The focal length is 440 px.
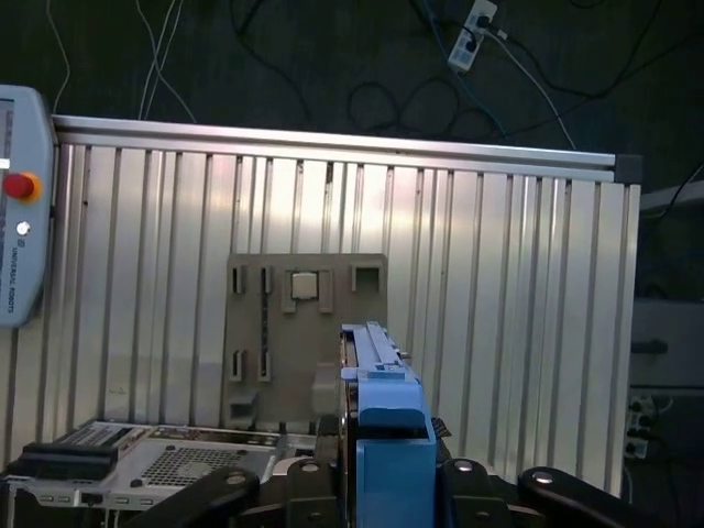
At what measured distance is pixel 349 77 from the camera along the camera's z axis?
1.401 m

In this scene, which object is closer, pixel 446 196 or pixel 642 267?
pixel 446 196

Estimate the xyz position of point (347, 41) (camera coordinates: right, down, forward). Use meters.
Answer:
(-0.010, -0.741, 1.400)

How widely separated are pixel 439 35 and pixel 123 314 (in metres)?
1.304

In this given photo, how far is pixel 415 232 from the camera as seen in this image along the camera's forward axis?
0.575m

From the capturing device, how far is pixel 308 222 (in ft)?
1.876

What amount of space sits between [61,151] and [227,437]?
0.430 metres

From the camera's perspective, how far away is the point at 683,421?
1.391 metres

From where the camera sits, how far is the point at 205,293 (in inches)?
22.44

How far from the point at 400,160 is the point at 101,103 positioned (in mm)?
1289

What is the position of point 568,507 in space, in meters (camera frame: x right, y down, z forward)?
(0.053, 0.058, 0.105)

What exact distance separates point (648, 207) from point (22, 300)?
61.59 inches

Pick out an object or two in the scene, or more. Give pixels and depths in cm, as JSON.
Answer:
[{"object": "disk", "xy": [385, 424], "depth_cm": 12.3}, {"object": "slatted aluminium table", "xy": [507, 275], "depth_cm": 57.5}, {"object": "fixture", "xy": [297, 351], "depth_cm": 56.3}, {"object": "grey part tray", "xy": [260, 331], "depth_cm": 56.2}]

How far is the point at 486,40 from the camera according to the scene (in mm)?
1400

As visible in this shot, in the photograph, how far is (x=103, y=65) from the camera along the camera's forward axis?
1.421 m

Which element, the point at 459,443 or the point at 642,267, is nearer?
the point at 459,443

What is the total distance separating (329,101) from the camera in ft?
4.606

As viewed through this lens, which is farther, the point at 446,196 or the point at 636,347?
the point at 636,347
